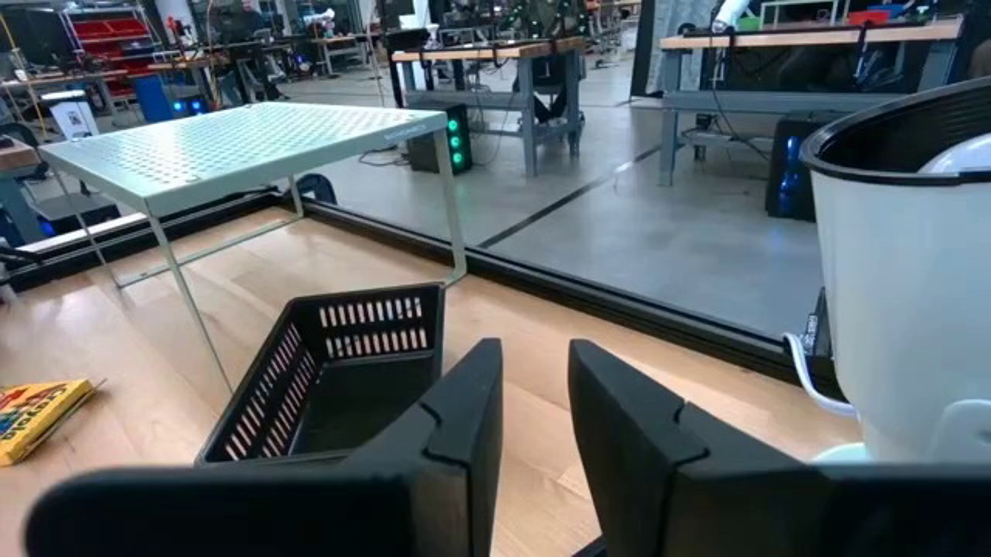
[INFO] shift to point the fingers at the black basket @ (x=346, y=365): left: 12 cm, then down: 14 cm
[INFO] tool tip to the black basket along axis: 23 cm
